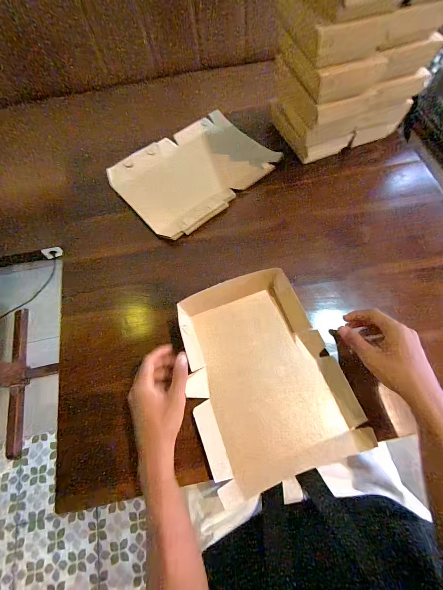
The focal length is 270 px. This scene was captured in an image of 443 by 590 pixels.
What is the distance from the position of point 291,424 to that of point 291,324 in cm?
15.9

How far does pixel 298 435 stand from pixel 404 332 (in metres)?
0.22

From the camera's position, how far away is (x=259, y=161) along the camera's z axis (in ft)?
2.01

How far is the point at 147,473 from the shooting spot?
336 mm

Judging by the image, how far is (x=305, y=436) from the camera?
0.43 metres

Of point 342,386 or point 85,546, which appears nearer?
point 342,386

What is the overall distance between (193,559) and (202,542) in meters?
0.09

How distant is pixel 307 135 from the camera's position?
0.56 m

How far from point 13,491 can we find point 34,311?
0.75 m

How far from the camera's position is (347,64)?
0.46 meters

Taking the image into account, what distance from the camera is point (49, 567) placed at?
975mm

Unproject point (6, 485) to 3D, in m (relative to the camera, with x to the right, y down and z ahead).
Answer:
(-0.834, 0.739, 1.063)

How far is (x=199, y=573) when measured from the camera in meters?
0.33

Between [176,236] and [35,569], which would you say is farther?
[35,569]

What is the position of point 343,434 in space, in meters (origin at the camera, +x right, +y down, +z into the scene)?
(0.186, 0.213, 0.420)

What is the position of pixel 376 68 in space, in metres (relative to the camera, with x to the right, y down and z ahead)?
(0.253, -0.369, 0.447)

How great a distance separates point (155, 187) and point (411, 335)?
0.55 metres

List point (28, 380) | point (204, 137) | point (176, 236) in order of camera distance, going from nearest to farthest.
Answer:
1. point (176, 236)
2. point (204, 137)
3. point (28, 380)

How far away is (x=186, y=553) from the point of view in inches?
12.87

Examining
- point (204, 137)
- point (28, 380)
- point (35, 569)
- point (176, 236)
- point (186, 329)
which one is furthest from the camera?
point (28, 380)

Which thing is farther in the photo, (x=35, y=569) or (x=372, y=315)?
(x=35, y=569)

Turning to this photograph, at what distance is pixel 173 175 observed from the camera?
62.4 centimetres

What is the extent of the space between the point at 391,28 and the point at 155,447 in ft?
2.22
